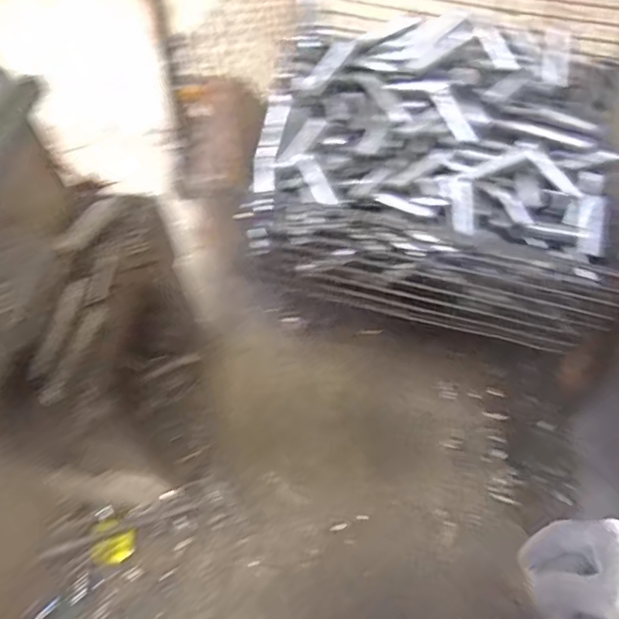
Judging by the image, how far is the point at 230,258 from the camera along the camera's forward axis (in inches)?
64.97

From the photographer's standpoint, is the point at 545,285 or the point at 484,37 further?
the point at 484,37

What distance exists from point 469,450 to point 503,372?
0.235 m

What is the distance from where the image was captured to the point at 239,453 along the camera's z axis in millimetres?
1486

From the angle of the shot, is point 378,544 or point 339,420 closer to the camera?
point 378,544

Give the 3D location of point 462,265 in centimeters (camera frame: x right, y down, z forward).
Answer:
(36.2, -10.6, 131.8)

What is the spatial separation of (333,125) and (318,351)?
0.626 m

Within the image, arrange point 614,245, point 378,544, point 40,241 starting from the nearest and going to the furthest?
point 40,241, point 614,245, point 378,544

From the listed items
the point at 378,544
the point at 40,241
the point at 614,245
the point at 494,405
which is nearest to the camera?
the point at 40,241

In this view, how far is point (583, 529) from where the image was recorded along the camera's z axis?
1.579 ft

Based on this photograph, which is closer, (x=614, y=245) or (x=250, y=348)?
(x=614, y=245)

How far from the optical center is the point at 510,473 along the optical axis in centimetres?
140.2

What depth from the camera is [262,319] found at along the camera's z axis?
1.625 meters

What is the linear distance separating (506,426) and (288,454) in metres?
0.564

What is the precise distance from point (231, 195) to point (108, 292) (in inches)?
17.74

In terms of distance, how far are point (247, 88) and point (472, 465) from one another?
3.628ft

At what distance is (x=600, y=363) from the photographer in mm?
1395

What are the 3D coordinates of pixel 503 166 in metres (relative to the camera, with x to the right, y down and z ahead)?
(0.524, -0.386, 1.478)

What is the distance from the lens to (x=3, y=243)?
2.957 ft

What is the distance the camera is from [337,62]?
157.3cm

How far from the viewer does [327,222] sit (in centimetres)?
135.7

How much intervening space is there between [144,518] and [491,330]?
0.953 meters

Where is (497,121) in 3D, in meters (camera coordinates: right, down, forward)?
(0.517, -0.514, 1.489)
